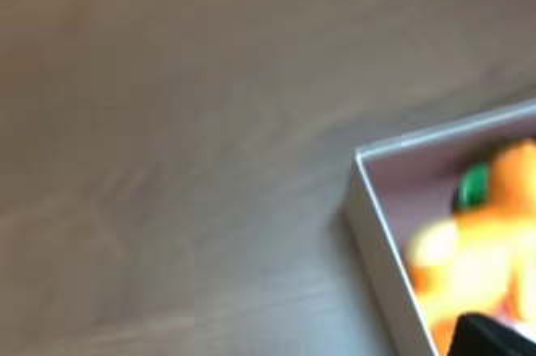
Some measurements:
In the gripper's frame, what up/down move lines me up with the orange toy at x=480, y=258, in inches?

down 4.6in

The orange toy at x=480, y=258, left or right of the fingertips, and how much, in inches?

right 6.3in

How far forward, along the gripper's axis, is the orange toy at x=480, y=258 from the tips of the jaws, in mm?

167mm

